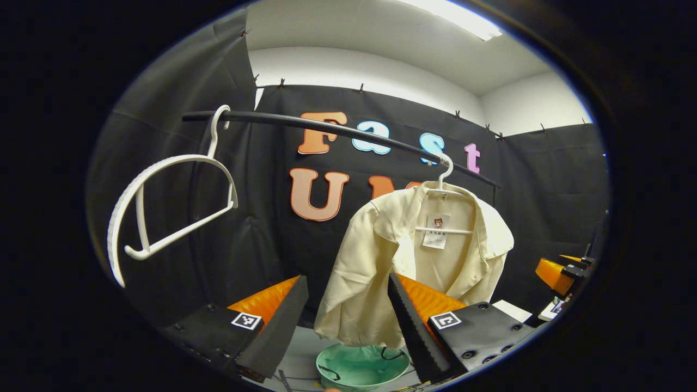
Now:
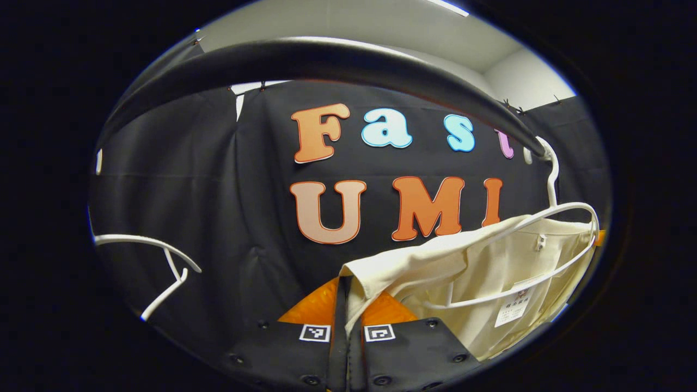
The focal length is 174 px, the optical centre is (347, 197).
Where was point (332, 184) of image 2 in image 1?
[324, 173]
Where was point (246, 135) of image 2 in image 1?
[261, 123]
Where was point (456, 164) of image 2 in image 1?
[422, 172]
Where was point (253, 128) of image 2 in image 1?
[267, 118]
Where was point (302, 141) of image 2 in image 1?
[306, 136]
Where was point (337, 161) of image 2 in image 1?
[330, 156]
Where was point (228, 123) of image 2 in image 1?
[247, 110]
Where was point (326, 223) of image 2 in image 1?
[313, 203]
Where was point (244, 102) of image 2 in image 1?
[263, 95]
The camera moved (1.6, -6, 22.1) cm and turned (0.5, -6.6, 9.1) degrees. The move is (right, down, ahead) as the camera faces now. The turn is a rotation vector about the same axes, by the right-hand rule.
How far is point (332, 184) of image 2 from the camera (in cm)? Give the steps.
Same point in image 1: (324, 173)
Lens distortion: small
Corrected for the turn = (324, 173) rotated by (-0.5, 6.6, -9.1) degrees = (341, 177)
Disparity in x = 341 - 332 = 9 px, too small to triangulate
Estimated depth ≈ 72.4 cm
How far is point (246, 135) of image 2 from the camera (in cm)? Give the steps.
Same point in image 1: (261, 123)
Lens distortion: too large to triangulate
Estimated depth ≈ 74.0 cm
